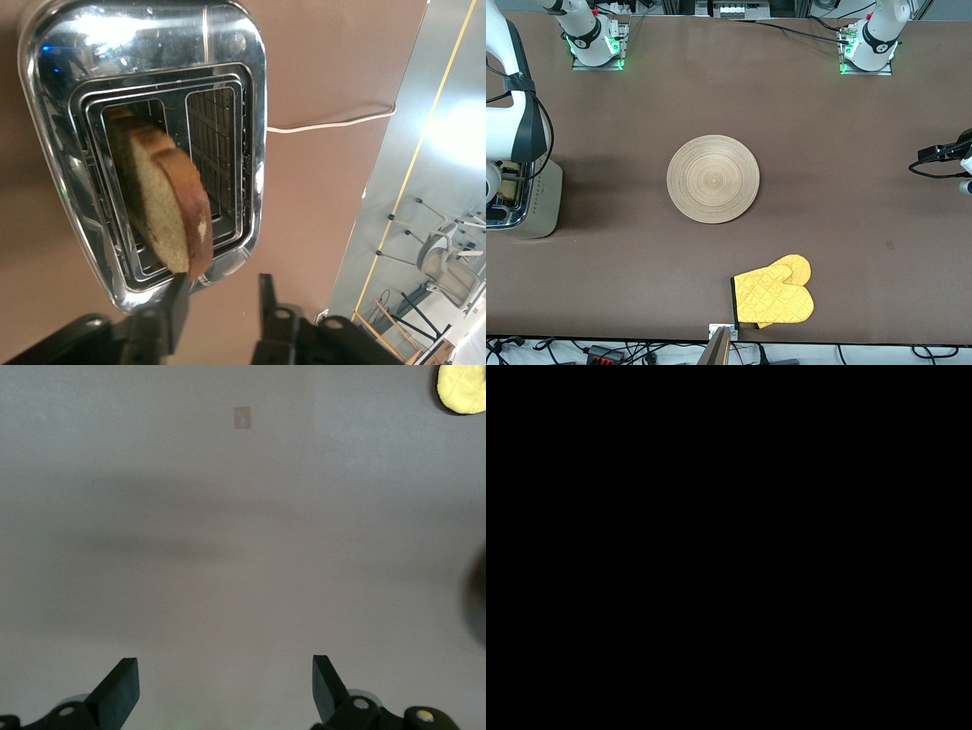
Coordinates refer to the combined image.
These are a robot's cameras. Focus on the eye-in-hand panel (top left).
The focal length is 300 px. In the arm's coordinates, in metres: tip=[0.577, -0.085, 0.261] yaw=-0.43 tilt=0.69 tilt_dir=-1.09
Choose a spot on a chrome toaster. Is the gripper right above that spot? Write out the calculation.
Chrome toaster: at (228, 45)
Spot straight below the gripper: (197, 254)
Offset right in the picture ≈ 0.055 m
Offset up in the picture ≈ 0.117 m
Picture right, in the arm's axes = (cos(yaw), sin(yaw)) = (cos(-0.43), sin(-0.43)) = (0.909, -0.417)
Picture up, in the arm's axes = (-sin(yaw), cos(yaw)) = (0.417, 0.909)
Move = offset right × picture right + offset up × picture up = 0.055 × (0.909, -0.417) + 0.117 × (0.417, 0.909) = (0.099, 0.083) m
Goal = tip + move = (0.577, -0.085) + (0.099, 0.083) = (0.676, -0.002) m
Length of the move = √(0.099² + 0.083²) = 0.129 m
Lined up (within 0.02 m)? 0.129 ≥ 0.02, so no
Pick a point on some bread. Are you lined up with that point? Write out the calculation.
Bread: at (163, 198)
Spot straight below the gripper: (197, 254)
Offset right in the picture ≈ -0.009 m
Offset up in the picture ≈ 0.037 m
Picture right, in the arm's axes = (cos(yaw), sin(yaw)) = (cos(-0.43), sin(-0.43)) = (0.909, -0.417)
Picture up, in the arm's axes = (-sin(yaw), cos(yaw)) = (0.417, 0.909)
Move = offset right × picture right + offset up × picture up = -0.009 × (0.909, -0.417) + 0.037 × (0.417, 0.909) = (0.007, 0.037) m
Goal = tip + move = (0.577, -0.085) + (0.007, 0.037) = (0.584, -0.048) m
Length of the move = √(0.007² + 0.037²) = 0.038 m
Lined up (within 0.02 m)? 0.038 ≥ 0.02, so no
